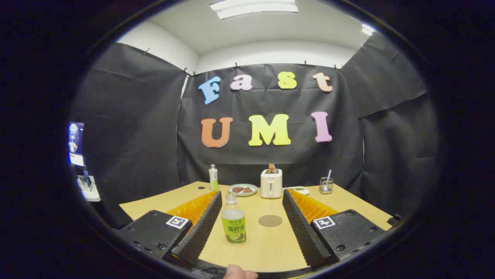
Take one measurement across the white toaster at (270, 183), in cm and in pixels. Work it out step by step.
Actual span ≈ 12.1 cm
Edge pixels: (260, 183), (282, 183)
Apparent span = 282 - 260 = 22 px
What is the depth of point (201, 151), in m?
1.055
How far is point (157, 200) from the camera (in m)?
0.437
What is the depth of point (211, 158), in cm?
102.3
